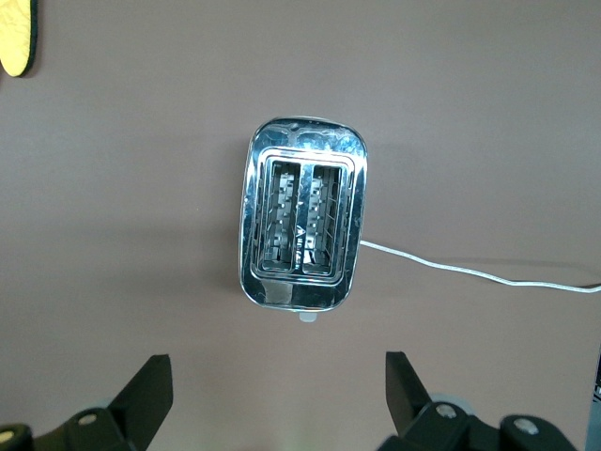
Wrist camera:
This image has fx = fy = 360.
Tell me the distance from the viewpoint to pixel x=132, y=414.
0.117 meters
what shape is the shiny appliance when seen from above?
a rounded rectangle
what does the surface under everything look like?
a plain greyish-beige surface
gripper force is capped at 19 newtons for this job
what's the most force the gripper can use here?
19 newtons
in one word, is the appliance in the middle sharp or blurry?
sharp
